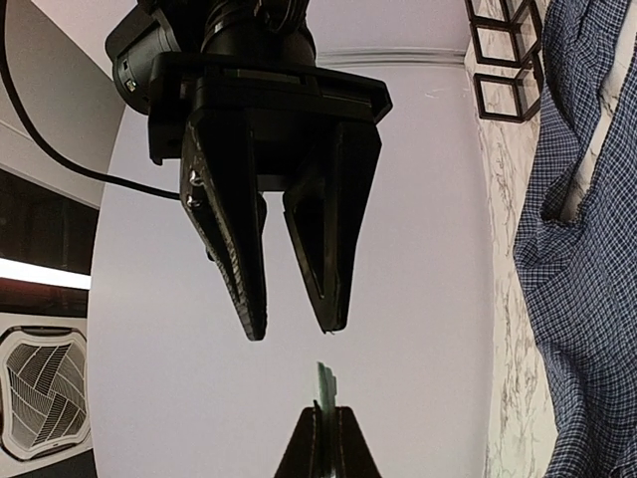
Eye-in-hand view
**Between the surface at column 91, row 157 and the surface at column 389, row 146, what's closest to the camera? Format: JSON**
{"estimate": "surface at column 389, row 146"}

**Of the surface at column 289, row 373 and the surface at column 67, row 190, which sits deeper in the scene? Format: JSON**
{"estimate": "surface at column 67, row 190"}

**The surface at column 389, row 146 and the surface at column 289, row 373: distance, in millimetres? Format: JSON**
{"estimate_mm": 506}

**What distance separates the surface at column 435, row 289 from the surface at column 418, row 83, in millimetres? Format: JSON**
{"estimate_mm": 466}

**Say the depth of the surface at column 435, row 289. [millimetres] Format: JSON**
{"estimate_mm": 611}

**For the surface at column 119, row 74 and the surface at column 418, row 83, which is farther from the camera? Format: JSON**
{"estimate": "surface at column 418, row 83"}

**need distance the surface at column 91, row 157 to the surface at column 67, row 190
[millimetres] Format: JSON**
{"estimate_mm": 299}

